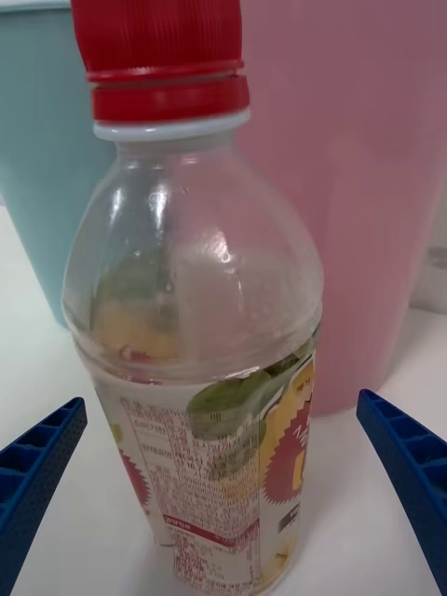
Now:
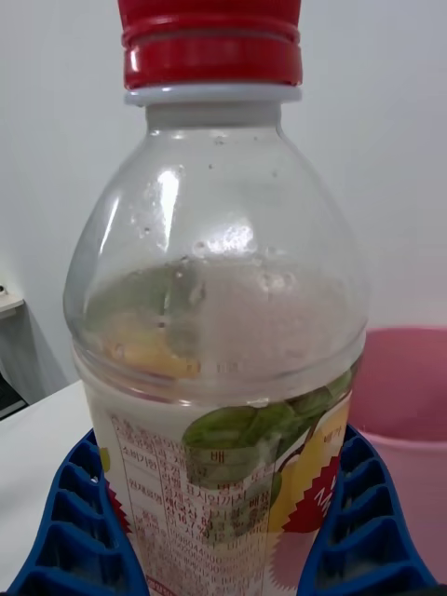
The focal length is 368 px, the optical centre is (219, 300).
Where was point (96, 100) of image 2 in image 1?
out of view
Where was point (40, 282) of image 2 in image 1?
out of view
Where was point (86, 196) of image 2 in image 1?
out of view
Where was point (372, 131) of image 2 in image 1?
out of view
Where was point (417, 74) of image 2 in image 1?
out of view
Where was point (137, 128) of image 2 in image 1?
out of view
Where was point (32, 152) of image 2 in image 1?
out of view
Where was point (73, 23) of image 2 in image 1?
out of view
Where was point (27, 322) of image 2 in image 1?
out of view
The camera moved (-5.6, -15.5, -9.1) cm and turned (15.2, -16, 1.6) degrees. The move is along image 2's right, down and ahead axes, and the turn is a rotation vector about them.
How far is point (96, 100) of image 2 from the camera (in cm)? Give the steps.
Match in image 1: out of view, so can't triangulate
Depth ≈ 60.0 cm
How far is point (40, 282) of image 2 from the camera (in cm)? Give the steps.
Match in image 1: out of view, so can't triangulate
Depth ≈ 120.2 cm
